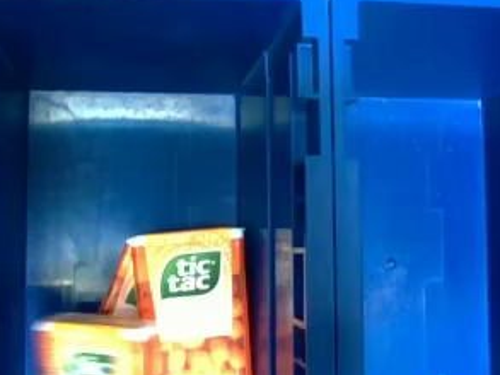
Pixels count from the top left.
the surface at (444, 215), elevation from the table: 0.0 inches
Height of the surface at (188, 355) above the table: 1.4 inches
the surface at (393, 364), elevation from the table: 0.0 inches
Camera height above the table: 8.3 inches
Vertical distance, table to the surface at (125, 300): 0.8 inches
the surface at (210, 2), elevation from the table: 3.0 inches
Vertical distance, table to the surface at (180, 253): 1.3 inches
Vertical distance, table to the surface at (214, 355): 1.4 inches
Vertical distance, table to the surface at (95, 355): 1.5 inches
